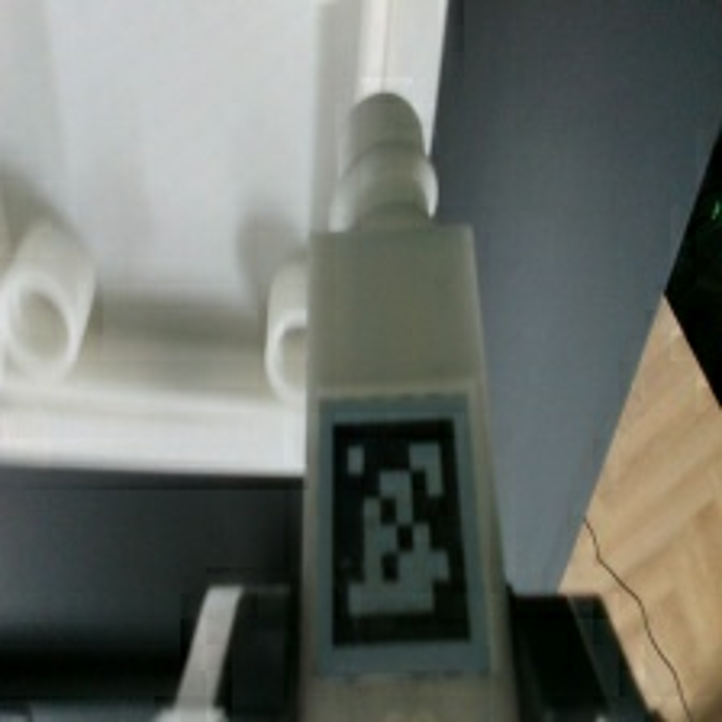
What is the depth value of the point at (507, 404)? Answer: Looks like 12.1 in.
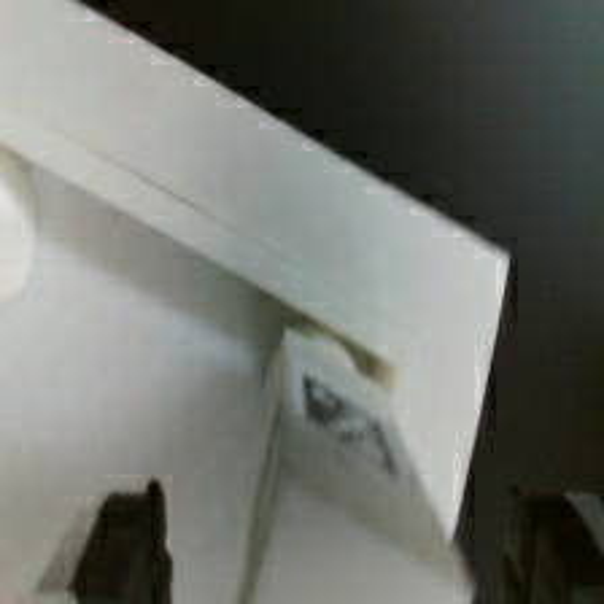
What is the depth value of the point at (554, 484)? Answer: Looks like 6.4 in.
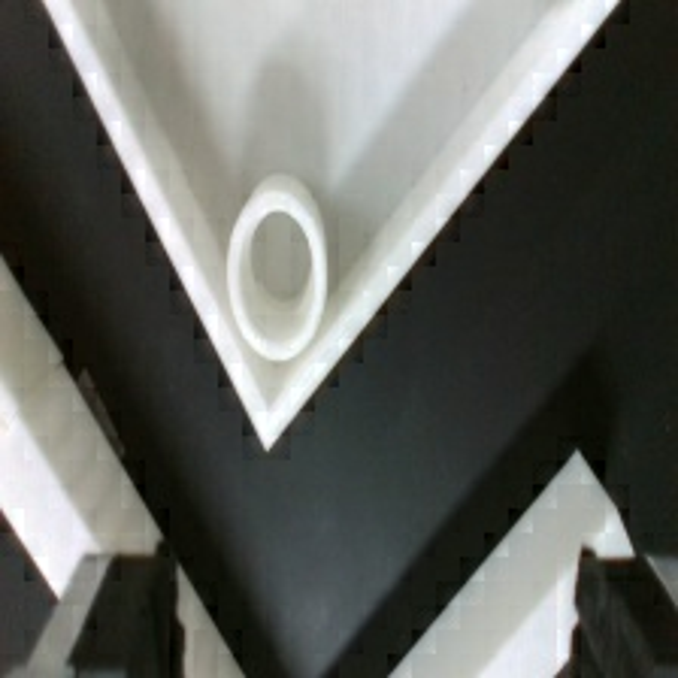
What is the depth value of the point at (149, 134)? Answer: Looks like 6.3 in.
